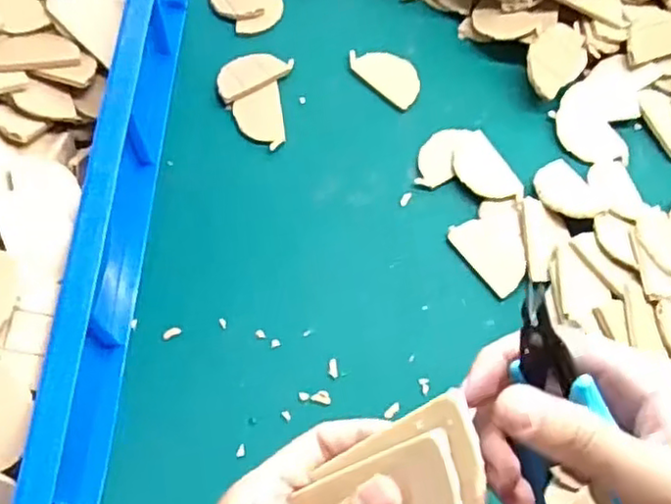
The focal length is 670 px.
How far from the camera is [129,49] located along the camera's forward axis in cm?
50.2

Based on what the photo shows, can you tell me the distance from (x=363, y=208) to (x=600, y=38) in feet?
0.892

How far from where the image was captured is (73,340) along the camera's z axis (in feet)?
1.351

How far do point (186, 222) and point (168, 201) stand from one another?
24 millimetres

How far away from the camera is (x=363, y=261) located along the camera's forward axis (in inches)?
22.21

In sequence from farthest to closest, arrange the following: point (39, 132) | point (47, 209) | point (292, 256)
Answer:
point (292, 256) > point (39, 132) > point (47, 209)

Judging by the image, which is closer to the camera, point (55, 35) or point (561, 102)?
point (55, 35)

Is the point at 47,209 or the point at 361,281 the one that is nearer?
the point at 47,209

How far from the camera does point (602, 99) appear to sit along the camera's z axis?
2.020ft

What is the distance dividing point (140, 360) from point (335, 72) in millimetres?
318

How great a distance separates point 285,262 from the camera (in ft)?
1.849

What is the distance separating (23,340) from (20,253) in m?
0.058

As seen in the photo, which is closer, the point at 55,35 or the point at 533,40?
the point at 55,35

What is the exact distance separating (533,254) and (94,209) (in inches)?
13.46

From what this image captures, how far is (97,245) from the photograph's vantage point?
1.456 ft

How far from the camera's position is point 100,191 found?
45.4 centimetres

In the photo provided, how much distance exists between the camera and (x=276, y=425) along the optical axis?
50.6 cm

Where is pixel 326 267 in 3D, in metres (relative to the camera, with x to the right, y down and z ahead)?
(-0.007, 0.013, 0.562)

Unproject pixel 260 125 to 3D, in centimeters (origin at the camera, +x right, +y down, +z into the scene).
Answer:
(-6.8, -11.5, 60.9)

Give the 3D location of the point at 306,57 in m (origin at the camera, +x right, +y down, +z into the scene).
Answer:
(-0.028, -0.186, 0.643)

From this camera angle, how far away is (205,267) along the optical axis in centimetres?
55.5

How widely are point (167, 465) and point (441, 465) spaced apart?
33.3cm

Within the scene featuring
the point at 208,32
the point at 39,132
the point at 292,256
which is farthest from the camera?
the point at 208,32
